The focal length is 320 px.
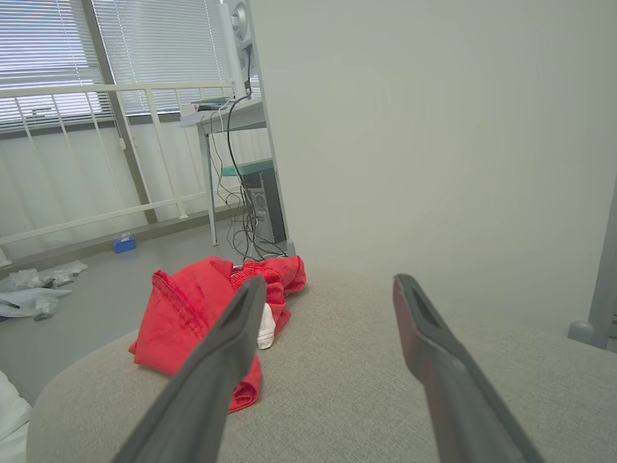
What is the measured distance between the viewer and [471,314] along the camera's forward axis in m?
0.384

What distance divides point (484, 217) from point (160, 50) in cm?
232.9

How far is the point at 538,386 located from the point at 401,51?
0.642 m

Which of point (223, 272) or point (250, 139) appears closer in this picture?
point (223, 272)

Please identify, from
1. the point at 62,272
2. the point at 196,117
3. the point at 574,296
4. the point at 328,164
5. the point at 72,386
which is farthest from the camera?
the point at 62,272

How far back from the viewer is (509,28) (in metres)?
0.499

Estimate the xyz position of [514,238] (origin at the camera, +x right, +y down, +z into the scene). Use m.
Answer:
(0.387, 0.012, 0.572)

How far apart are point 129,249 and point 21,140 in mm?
825

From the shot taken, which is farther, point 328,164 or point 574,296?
point 328,164

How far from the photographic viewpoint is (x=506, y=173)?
55.7cm

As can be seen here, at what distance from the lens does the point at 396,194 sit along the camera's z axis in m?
0.767

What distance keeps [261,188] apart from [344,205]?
0.799m

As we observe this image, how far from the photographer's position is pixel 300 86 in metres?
0.927

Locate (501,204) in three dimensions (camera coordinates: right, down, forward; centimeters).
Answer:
(36.2, -5.1, 57.7)

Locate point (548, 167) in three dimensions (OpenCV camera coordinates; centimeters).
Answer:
(39.4, -10.6, 50.2)

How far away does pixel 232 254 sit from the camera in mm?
1699

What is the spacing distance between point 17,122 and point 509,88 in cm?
236.7

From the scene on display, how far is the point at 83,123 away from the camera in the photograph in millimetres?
2054

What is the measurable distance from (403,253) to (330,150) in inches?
13.81

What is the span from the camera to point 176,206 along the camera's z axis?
2.405m

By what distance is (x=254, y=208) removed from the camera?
1.751m

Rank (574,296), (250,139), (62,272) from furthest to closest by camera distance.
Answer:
(250,139) > (62,272) > (574,296)
